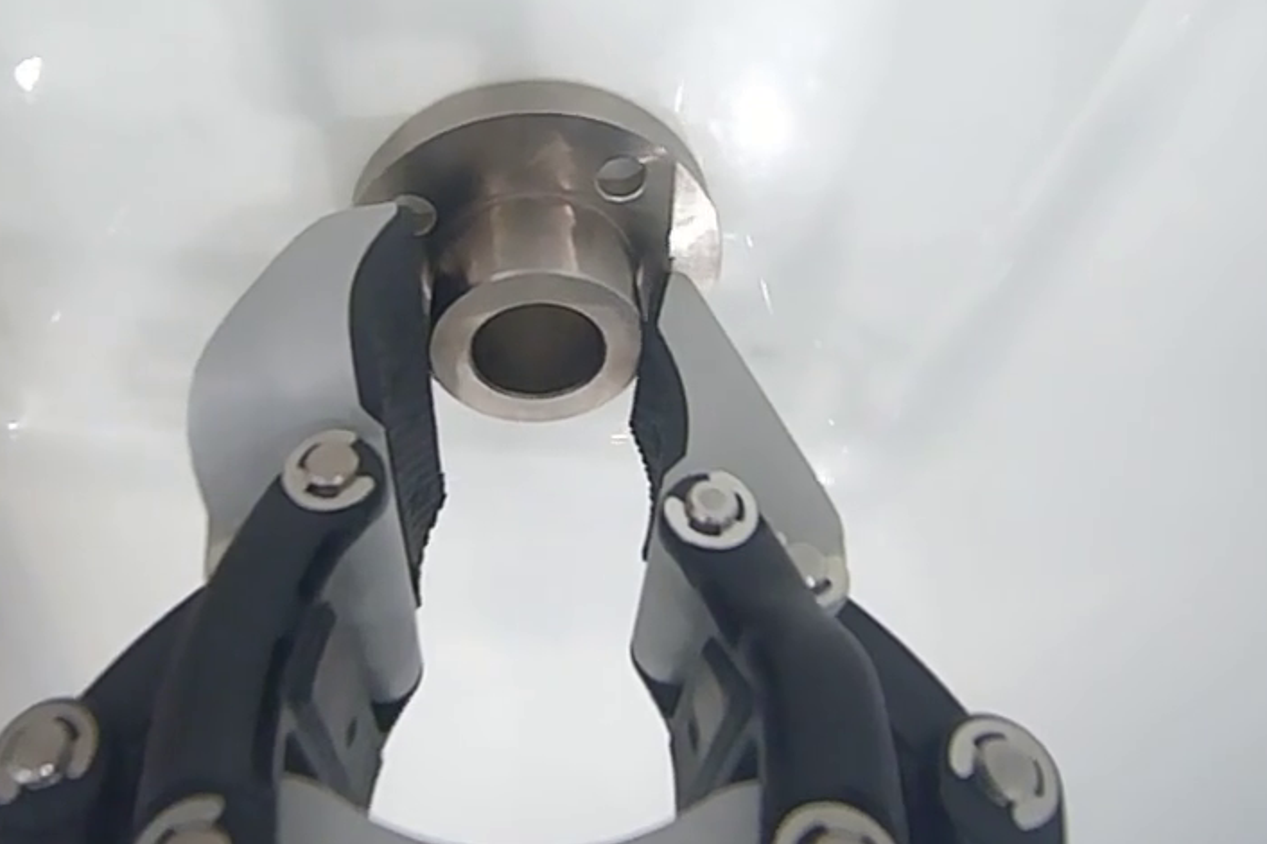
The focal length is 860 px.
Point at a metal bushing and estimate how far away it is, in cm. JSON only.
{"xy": [551, 205], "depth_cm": 12.1}
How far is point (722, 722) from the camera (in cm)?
7.7
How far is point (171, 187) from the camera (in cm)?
12.2
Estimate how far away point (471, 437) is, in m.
0.163
